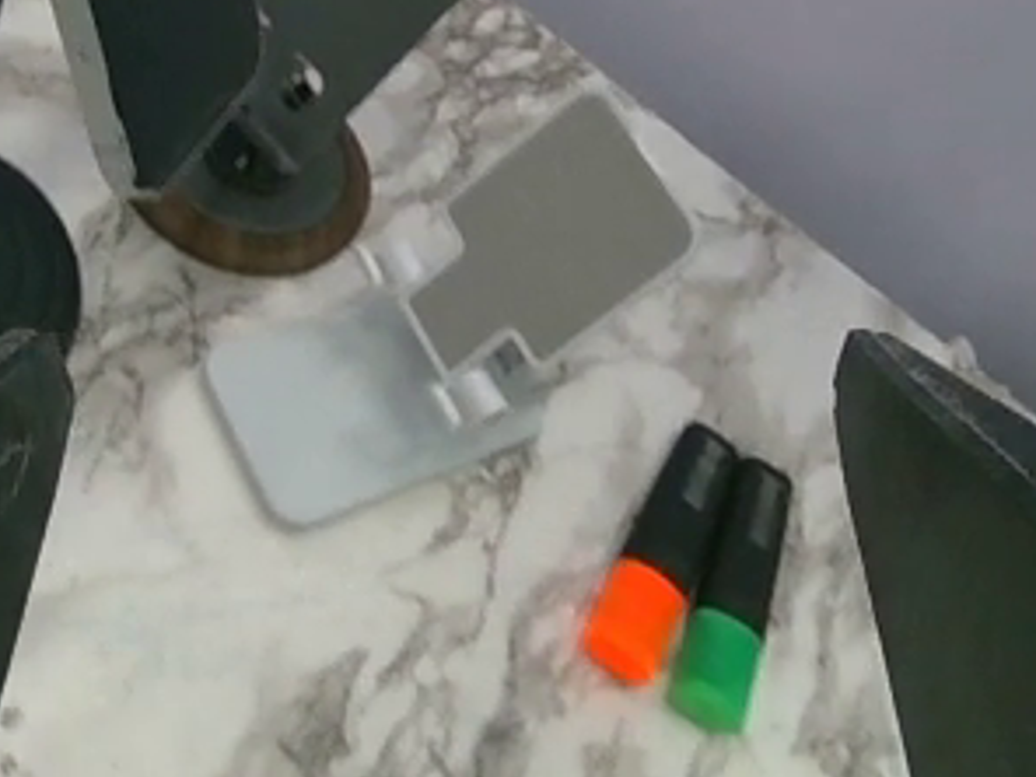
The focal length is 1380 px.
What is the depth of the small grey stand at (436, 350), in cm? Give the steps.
Physical size: about 15.6 cm
Opposite edges: (252, 477), (667, 191)
Size in pixels = sqrt((667 - 252)^2 + (477 - 191)^2) = 504 px
Depth = focal length * physical size / size in pixels = 1380 * 15.6 / 504 = 42.7 cm
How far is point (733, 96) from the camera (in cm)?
64.1
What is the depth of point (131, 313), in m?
0.44
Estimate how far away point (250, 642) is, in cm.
39.5
